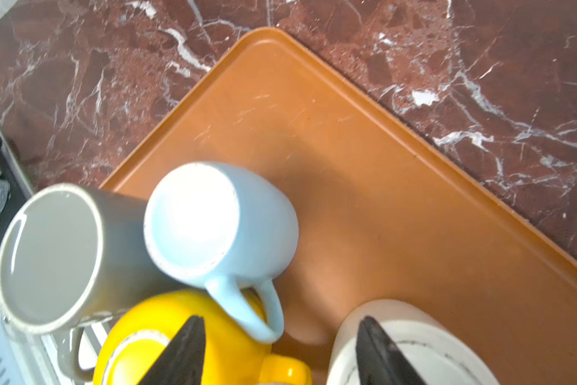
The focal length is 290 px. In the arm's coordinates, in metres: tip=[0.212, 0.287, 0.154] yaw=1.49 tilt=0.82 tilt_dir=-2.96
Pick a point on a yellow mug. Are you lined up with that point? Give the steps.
Yellow mug: at (240, 364)
Going straight down, the gripper lands at: (322, 291)
Error right in the image ≈ -0.039 m
Error up in the image ≈ -0.030 m
Image right, in the arm's axes = (cos(yaw), sin(yaw)) = (cos(1.49), sin(1.49)) = (0.081, 0.997)
Image up, in the arm's axes = (-sin(yaw), cos(yaw)) = (-0.997, 0.081)
Move = error right × image right + error up × image up = -0.039 × (0.081, 0.997) + (-0.030) × (-0.997, 0.081) = (0.027, -0.041) m
Goal = tip + move = (0.212, 0.287) + (0.027, -0.041) = (0.239, 0.246) m
Distance to move = √(0.027² + (-0.041)²) = 0.049 m
Lined up (within 0.02 m)? 0.049 ≥ 0.02, so no
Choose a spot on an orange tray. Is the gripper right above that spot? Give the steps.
Orange tray: at (410, 235)
Going straight down, the gripper lands at: (322, 291)
Error right in the image ≈ 0.070 m
Error up in the image ≈ 0.039 m
Image right, in the arm's axes = (cos(yaw), sin(yaw)) = (cos(1.49), sin(1.49)) = (0.081, 0.997)
Image up, in the arm's axes = (-sin(yaw), cos(yaw)) = (-0.997, 0.081)
Move = error right × image right + error up × image up = 0.070 × (0.081, 0.997) + 0.039 × (-0.997, 0.081) = (-0.033, 0.073) m
Goal = tip + move = (0.212, 0.287) + (-0.033, 0.073) = (0.179, 0.360) m
Distance to move = √((-0.033)² + 0.073²) = 0.080 m
Lined up (within 0.02 m)? 0.080 ≥ 0.02, so no
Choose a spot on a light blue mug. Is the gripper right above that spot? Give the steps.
Light blue mug: at (220, 222)
Going straight down, the gripper lands at: (322, 291)
Error right in the image ≈ -0.039 m
Error up in the image ≈ 0.039 m
Image right, in the arm's axes = (cos(yaw), sin(yaw)) = (cos(1.49), sin(1.49)) = (0.081, 0.997)
Image up, in the arm's axes = (-sin(yaw), cos(yaw)) = (-0.997, 0.081)
Move = error right × image right + error up × image up = -0.039 × (0.081, 0.997) + 0.039 × (-0.997, 0.081) = (-0.042, -0.036) m
Goal = tip + move = (0.212, 0.287) + (-0.042, -0.036) = (0.170, 0.251) m
Distance to move = √((-0.042)² + (-0.036)²) = 0.055 m
Lined up (within 0.02 m)? 0.055 ≥ 0.02, so no
